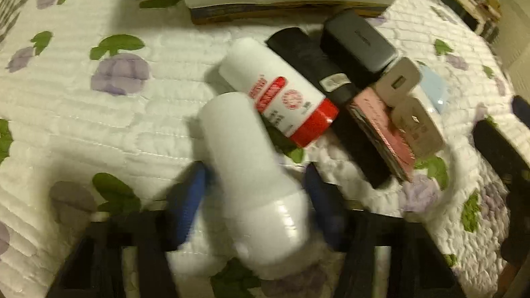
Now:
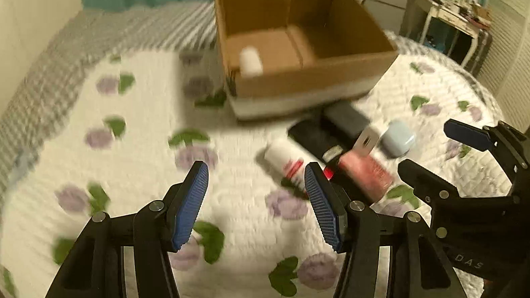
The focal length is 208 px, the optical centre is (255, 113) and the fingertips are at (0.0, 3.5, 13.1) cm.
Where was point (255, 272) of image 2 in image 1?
[189, 272]
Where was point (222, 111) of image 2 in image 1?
[173, 9]
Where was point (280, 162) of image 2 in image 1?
[245, 81]
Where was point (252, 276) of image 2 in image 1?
[184, 278]
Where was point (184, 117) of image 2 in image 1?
[121, 20]
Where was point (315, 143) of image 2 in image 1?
[308, 61]
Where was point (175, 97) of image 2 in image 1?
out of view
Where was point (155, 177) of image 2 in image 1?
[61, 103]
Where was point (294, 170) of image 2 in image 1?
[268, 96]
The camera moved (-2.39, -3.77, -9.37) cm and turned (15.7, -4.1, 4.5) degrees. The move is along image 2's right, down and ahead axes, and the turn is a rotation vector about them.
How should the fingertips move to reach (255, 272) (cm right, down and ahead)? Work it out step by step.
Match in image 1: (189, 272)
Lens distortion: large, but it mostly cancels out here
Without the rotation = (189, 272) rotated by (-15.7, 4.1, -4.5) degrees = (206, 391)
Parallax in y = 391 - 272 = 119 px
Pixels from centre = 391 - 113 = 278 px
Depth = (focal length * move down - pixels from centre * move ahead) / parallax = (208 * (-3.77) - 278 * (-9.37)) / 119 = (-784.16 - (-2604.86)) / 119 = 1820.7 / 119 = 15.3 cm
Right of the camera ≈ 0.0 cm
Down from the camera ≈ 15.0 cm
Offset = (right, down, depth) - fingertips = (0.0, 15.0, 15.3) - (0.0, 3.5, 13.1) = (0.0, 11.5, 2.2) cm
If I closed now, would that point be between the fingertips? no
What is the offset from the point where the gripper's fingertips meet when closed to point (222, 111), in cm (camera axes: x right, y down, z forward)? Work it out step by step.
Match in image 1: (173, 9)
Lens distortion: too large to triangulate
Estimated depth ≈ 28.6 cm
Right of the camera = (x - centre x) * depth / focal length = (222 - 255) * 28.6 / 208 = -4.5 cm
Down from the camera = (y - centre y) * depth / focal length = (111 - 113) * 28.6 / 208 = -0.3 cm
Offset = (right, down, depth) - fingertips = (-4.5, -0.3, 28.6) - (0.0, 3.5, 13.1) = (-4.5, -3.8, 15.5) cm
If I closed now, would that point be between the fingertips? no
